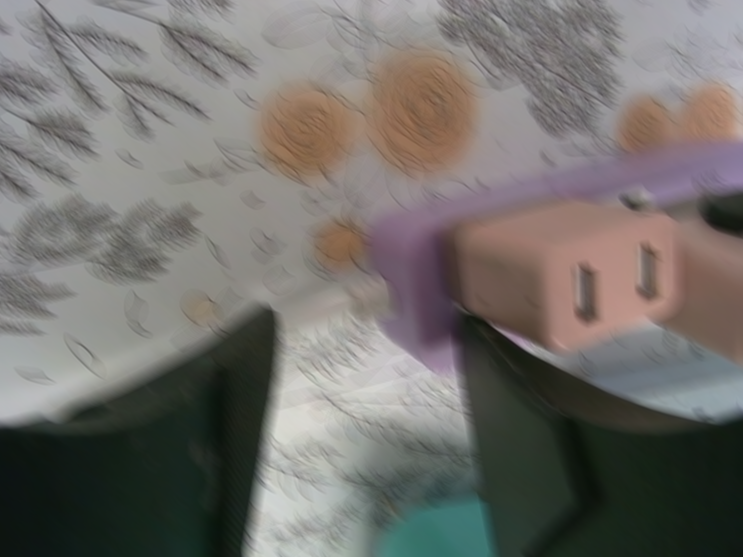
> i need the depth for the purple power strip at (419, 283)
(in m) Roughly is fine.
About 0.14 metres.
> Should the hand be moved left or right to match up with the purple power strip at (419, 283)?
Right.
